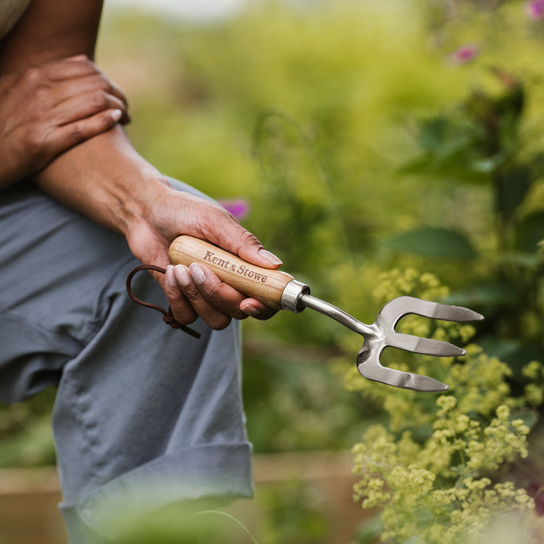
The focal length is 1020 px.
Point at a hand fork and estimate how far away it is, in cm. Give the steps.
Location: (302, 298)
Endpoints: (171, 246), (460, 355)
Apparent span = √((460 - 171)² + (355 - 246)²) = 309 px
Actual span ≈ 27.1 cm
Depth = focal length · actual span / apparent span = 1020 · 27.1 / 309 = 89.5 cm
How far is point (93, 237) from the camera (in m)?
1.06
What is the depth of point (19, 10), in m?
1.03
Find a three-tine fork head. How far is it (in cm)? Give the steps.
Location: (408, 341)
Endpoints: (360, 372), (467, 308)
Apparent span = √((467 - 360)² + (372 - 308)²) = 125 px
Actual span ≈ 10.8 cm
Depth = focal length · actual span / apparent span = 1020 · 10.8 / 125 = 88.1 cm
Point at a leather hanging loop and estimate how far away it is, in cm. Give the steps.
Location: (164, 312)
Endpoints: (130, 270), (194, 337)
Apparent span = √((194 - 130)² + (337 - 270)²) = 93 px
Actual span ≈ 8.7 cm
Depth = focal length · actual span / apparent span = 1020 · 8.7 / 93 = 95.4 cm
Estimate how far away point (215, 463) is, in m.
1.01
